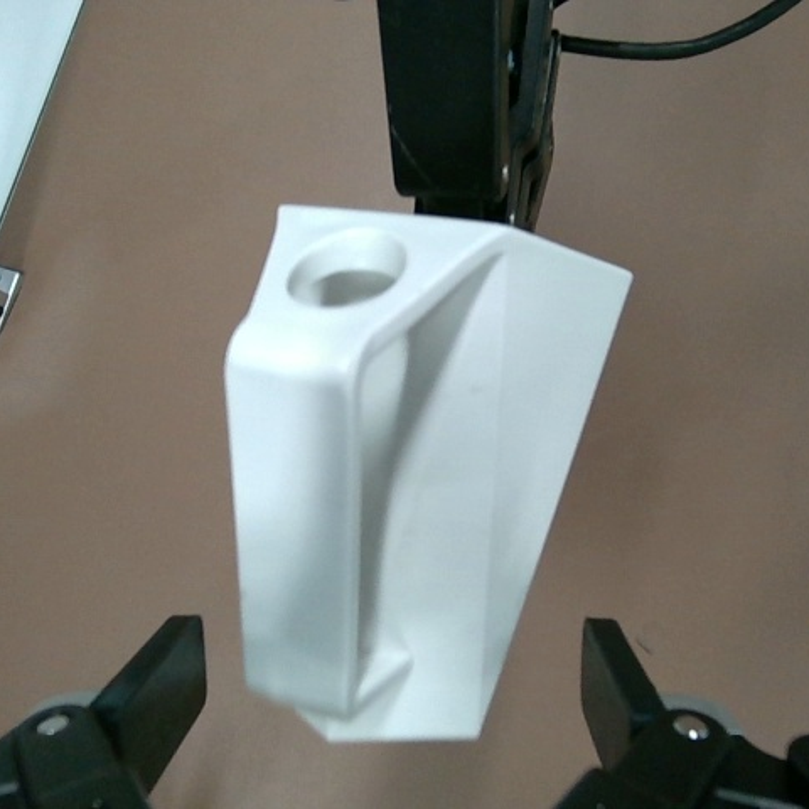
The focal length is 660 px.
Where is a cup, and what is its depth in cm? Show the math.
Location: (412, 489)
Opposite edges: (297, 712), (461, 221)
Size in the image = sqrt((461 - 297)^2 + (712 - 221)^2) = 518 px
Actual size: about 14.2 cm
Distance from the camera = focal length * actual size / size in the image = 660 * 14.2 / 518 = 18.1 cm
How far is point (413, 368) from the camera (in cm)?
17.5
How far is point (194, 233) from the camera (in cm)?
61.3
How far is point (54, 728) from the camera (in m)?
0.103
